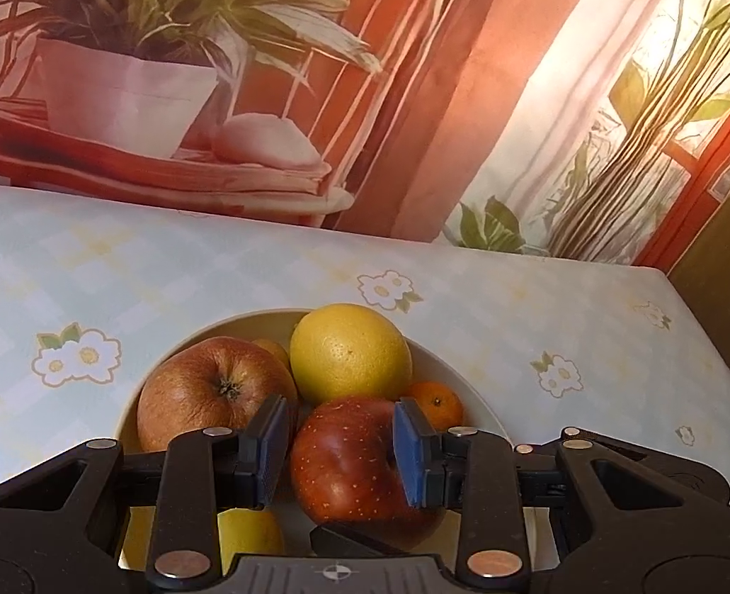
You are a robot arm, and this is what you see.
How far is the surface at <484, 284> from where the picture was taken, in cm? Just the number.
39.9
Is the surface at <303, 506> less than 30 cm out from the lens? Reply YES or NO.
YES.
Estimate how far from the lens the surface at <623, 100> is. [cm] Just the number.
45.2
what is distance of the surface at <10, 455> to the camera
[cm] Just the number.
18.4
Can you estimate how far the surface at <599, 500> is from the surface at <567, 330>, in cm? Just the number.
34.7
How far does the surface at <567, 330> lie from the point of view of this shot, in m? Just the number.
0.398
